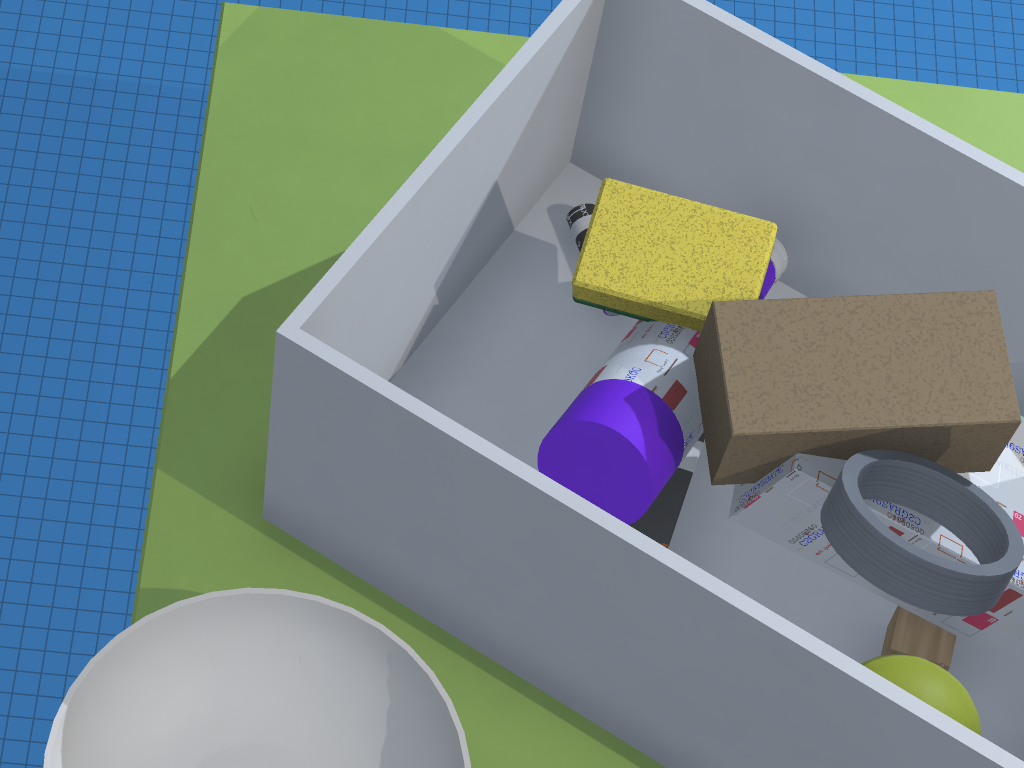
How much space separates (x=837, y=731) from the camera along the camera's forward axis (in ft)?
3.831

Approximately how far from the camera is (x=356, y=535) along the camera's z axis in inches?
50.79

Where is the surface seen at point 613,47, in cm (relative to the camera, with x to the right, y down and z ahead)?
(5.4, -18.0, 138.9)

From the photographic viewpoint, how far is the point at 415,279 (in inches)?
52.13

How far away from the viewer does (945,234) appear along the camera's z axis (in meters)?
1.348

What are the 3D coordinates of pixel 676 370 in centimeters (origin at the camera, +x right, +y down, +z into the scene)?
(8.0, -0.7, 126.7)

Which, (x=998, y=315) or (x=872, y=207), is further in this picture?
(x=872, y=207)

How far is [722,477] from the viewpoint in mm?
1243

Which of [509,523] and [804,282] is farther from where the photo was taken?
[804,282]

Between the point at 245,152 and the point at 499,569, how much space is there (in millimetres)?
346

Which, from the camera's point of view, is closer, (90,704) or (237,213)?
(90,704)

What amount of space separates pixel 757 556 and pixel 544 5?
1142 millimetres

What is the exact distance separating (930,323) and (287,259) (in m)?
0.375

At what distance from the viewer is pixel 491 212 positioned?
1387 millimetres

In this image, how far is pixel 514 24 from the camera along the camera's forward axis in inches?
93.87

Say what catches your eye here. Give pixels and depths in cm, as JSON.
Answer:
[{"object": "sponge", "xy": [668, 256], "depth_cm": 128.4}, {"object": "box", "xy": [854, 381], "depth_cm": 121.7}]

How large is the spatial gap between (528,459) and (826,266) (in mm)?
200

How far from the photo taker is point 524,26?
238.4 centimetres
